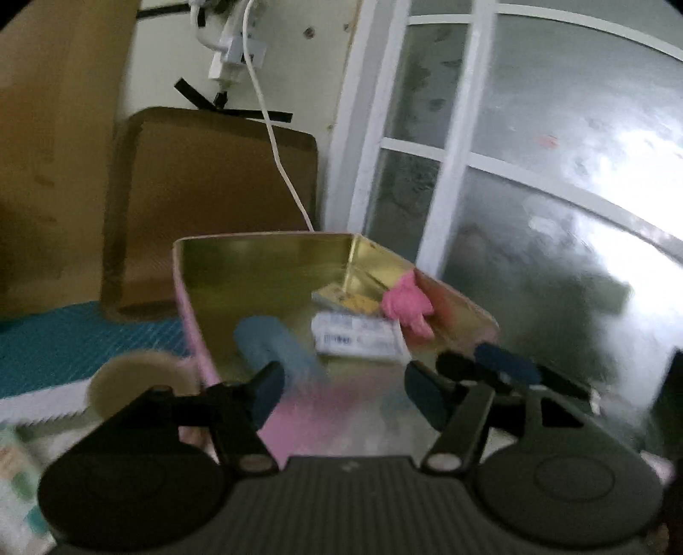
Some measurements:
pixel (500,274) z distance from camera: 42.4 centimeters.
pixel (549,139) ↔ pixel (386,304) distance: 31.9 centimeters.
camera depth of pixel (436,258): 48.4 centimeters.
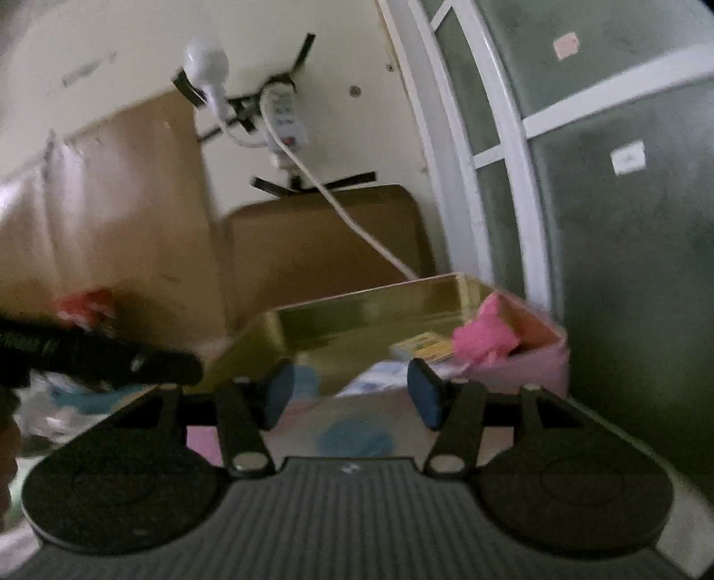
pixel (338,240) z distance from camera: 54.5 centimeters.
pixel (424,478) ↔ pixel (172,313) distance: 61.8 centimeters.
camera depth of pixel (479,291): 39.2 centimeters.
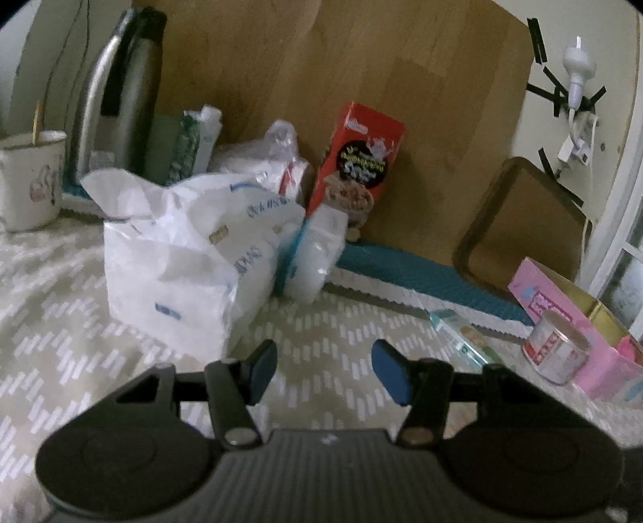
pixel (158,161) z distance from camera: 35.2 centimeters.
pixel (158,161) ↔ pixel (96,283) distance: 26.7 centimeters.
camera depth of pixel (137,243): 12.4 centimeters.
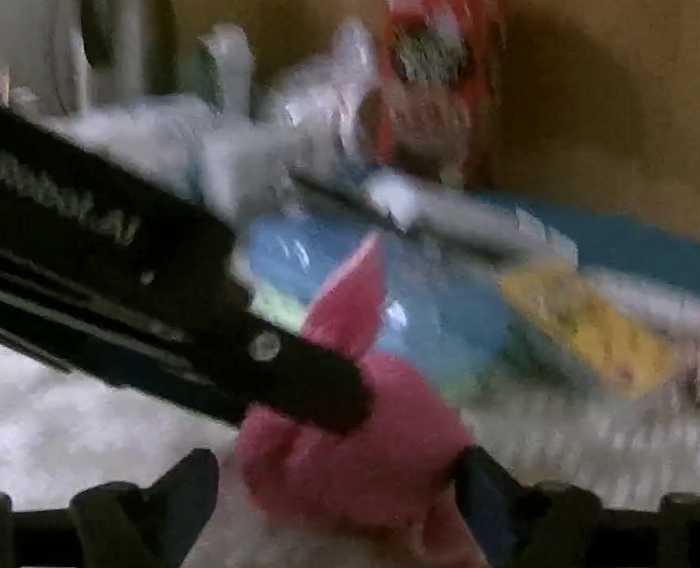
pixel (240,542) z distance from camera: 16.8 centimeters.
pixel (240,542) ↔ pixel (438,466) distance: 7.8 centimeters.
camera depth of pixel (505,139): 53.4 centimeters.
